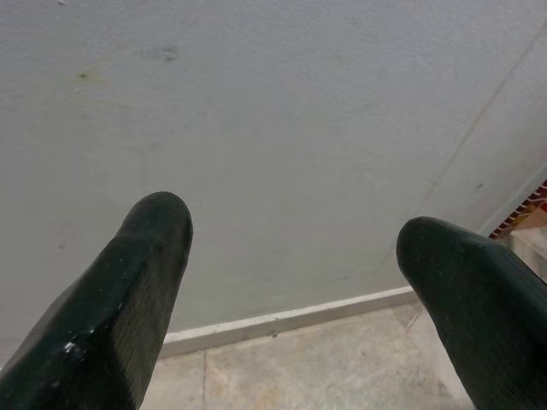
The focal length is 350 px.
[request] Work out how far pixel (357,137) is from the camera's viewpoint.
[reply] 496 millimeters
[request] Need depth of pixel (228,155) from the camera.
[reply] 445 millimeters
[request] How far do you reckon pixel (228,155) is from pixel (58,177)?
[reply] 197 millimeters
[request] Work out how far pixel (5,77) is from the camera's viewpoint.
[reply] 304 millimeters
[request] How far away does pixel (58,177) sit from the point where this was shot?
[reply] 393 millimeters
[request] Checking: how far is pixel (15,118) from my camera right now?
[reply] 332 millimeters
